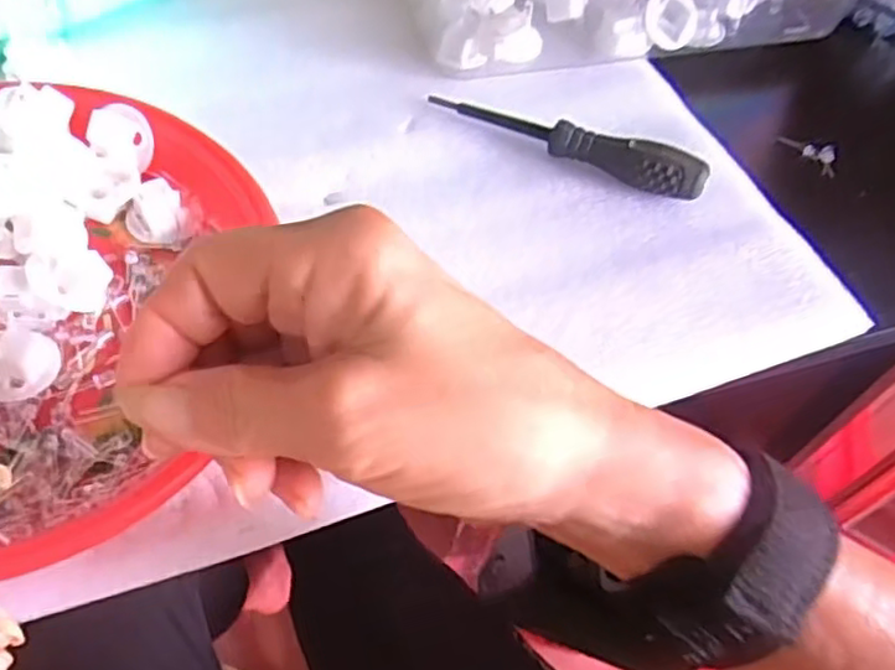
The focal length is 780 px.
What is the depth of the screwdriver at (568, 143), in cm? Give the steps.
Edges: (430, 102), (710, 173)
Real span across the line of sight ≈ 14.6 cm
Span in the image = √((710 − 430)² + (173 − 102)²) = 289 px
Distance = focal length × real span / span in the image = 780 × 14.6 / 289 = 39.4 cm
